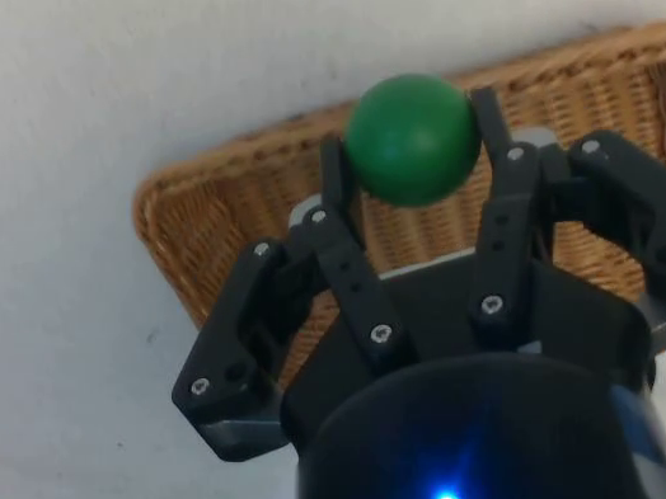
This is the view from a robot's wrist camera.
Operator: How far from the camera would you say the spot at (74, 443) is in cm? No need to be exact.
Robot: 61
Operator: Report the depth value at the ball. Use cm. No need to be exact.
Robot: 21
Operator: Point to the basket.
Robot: (231, 215)
